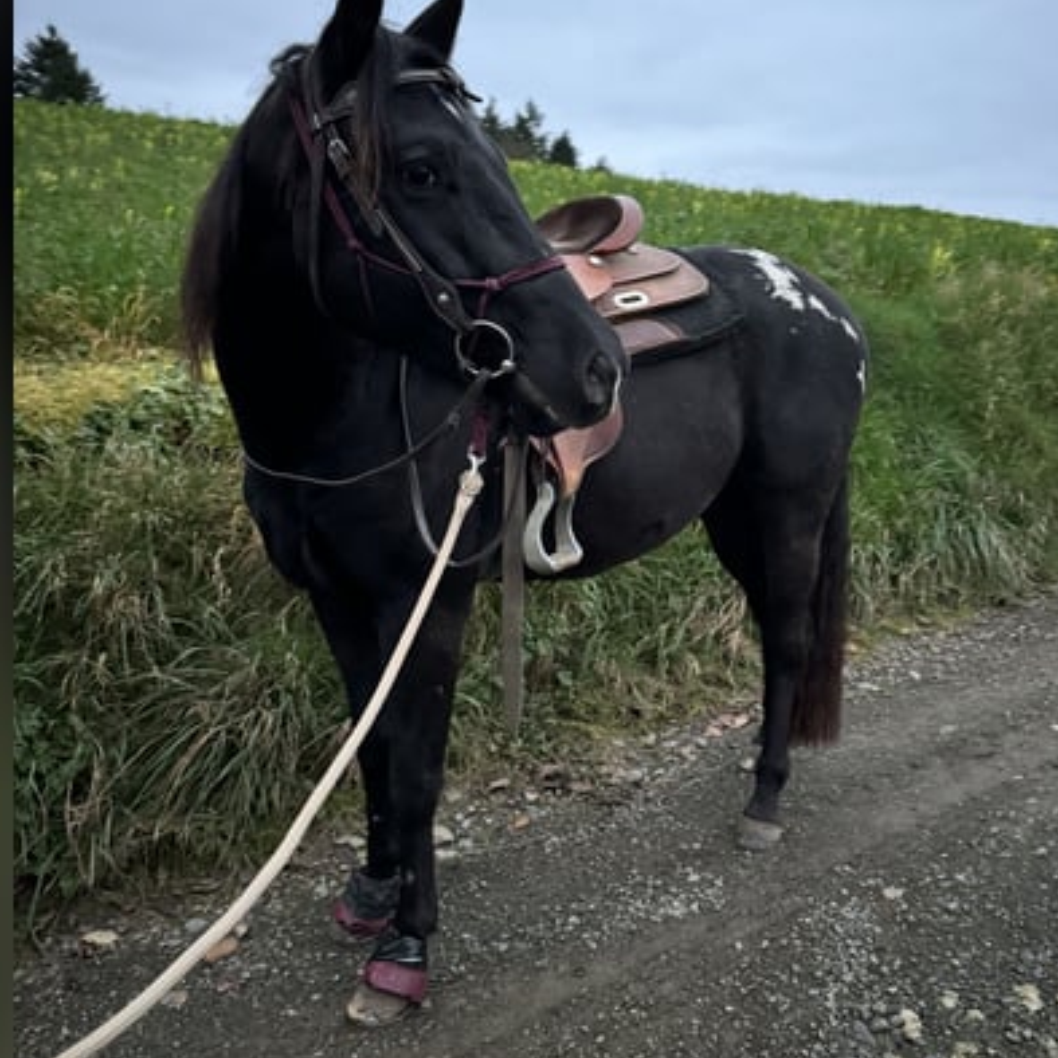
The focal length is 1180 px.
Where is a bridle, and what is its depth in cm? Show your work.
Position in the image: (409, 261)
Opposite edges: (312, 52), (425, 535)
Span in pixels = sqrt((425 - 312)^2 + (535 - 52)^2) = 496 px
True span: about 83.2 cm
Distance = focal length * true span / span in pixels = 1180 * 83.2 / 496 = 197.9 cm
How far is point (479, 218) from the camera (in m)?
2.007
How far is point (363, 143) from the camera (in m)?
1.926
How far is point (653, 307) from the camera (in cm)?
279.1
